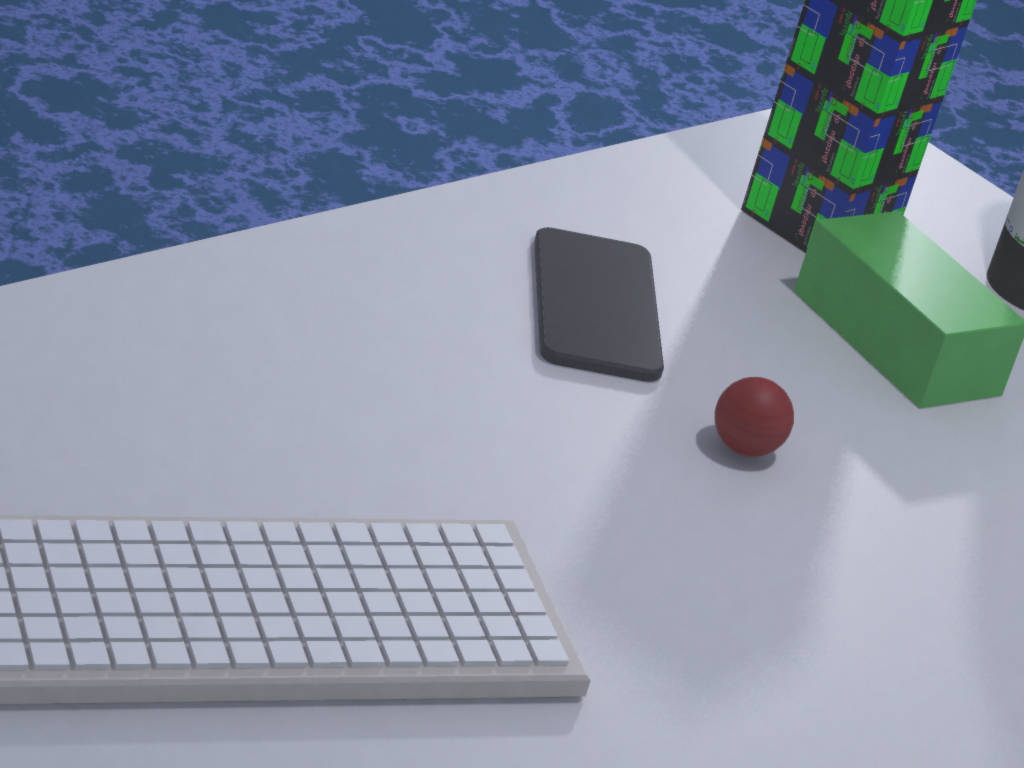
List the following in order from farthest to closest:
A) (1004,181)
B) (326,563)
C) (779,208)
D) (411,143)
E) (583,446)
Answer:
(1004,181)
(411,143)
(779,208)
(583,446)
(326,563)

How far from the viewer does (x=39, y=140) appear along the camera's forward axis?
3214mm

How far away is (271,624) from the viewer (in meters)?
1.425

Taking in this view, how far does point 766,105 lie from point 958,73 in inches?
13.88

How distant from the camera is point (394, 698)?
142.3 cm

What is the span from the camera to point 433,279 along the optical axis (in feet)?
5.812

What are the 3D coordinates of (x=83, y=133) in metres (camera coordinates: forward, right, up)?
(3.249, -0.466, 0.273)

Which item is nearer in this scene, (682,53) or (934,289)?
(934,289)

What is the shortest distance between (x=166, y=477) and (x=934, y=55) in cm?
59.5

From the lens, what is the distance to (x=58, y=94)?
3311mm

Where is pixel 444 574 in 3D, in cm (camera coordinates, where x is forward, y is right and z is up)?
(149.2, -3.4, -9.5)

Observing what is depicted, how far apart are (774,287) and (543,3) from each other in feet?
6.563

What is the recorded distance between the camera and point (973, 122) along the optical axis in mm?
3802

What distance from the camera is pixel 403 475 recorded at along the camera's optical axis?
158.9 centimetres

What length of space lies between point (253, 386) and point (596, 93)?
2.040 meters

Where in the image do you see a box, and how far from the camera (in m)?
(910, 308), 1.769 m

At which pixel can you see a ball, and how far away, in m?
(754, 416), 1.656 m

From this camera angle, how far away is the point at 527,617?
1477mm

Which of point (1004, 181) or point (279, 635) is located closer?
point (279, 635)
